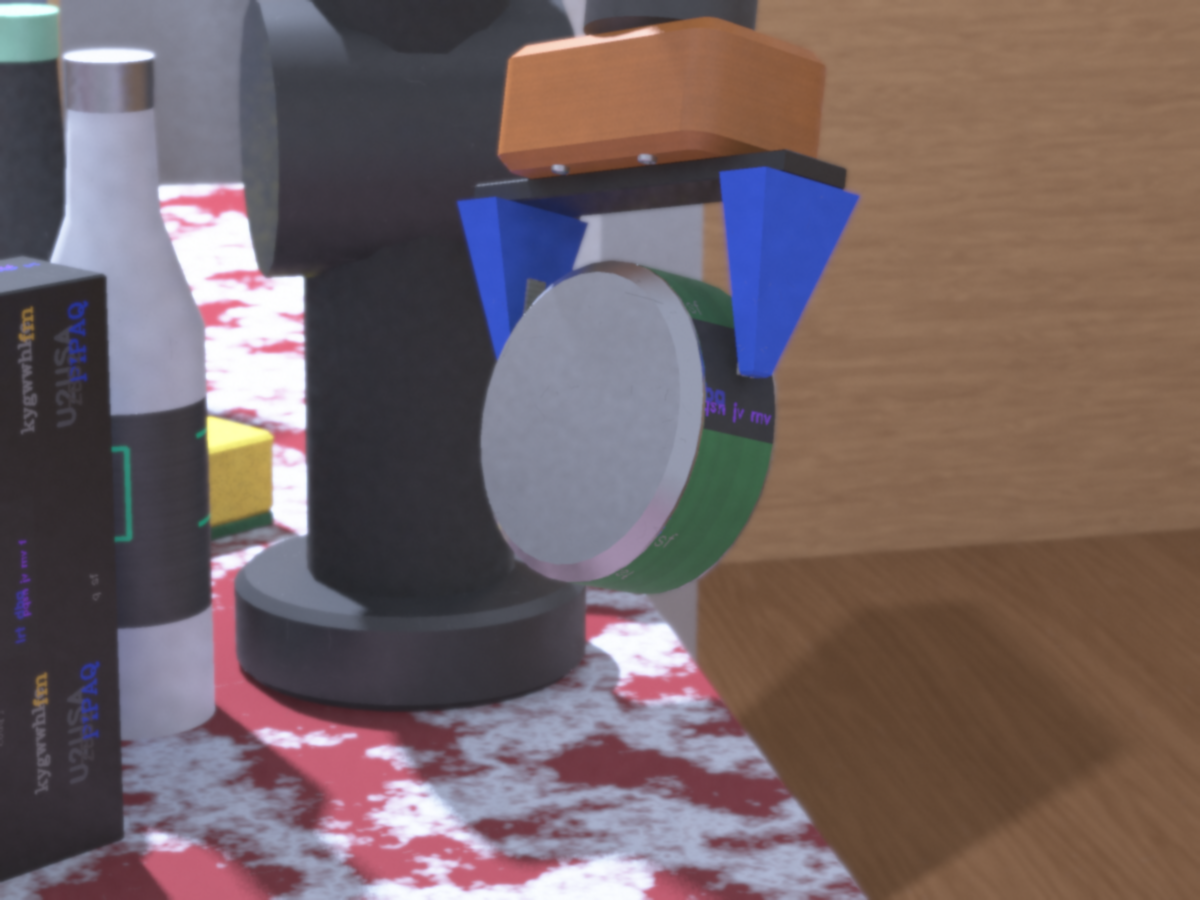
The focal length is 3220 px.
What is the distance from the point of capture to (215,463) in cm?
133.1

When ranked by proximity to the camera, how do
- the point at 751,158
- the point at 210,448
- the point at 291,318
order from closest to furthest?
the point at 751,158, the point at 210,448, the point at 291,318

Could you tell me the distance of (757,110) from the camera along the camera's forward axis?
32.36 inches

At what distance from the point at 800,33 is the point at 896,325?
1.388 feet

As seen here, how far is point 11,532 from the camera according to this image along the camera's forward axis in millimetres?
957

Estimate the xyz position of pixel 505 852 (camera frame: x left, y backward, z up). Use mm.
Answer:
(30, -1006, -126)

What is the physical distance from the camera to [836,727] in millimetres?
3709

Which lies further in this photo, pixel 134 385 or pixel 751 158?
pixel 134 385

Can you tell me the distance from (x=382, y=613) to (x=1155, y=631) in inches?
119.95

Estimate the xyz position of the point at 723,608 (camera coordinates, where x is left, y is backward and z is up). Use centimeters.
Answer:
(-15.9, -414.9, -20.5)

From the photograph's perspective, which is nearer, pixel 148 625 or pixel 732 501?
pixel 732 501

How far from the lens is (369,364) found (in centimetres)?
112.7

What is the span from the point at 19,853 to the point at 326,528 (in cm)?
21.3

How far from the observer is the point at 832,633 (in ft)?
13.289

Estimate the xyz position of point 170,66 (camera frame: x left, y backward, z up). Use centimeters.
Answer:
(52.9, -396.1, 47.2)

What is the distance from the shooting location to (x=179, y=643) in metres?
1.103

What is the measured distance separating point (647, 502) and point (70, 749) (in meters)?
0.263

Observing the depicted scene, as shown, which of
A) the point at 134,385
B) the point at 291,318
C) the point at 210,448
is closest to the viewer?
the point at 134,385

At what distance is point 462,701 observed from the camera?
1132mm

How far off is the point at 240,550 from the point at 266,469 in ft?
0.144

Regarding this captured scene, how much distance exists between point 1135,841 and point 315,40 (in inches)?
95.79

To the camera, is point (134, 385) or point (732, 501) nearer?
point (732, 501)

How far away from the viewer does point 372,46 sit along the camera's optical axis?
3.602 feet
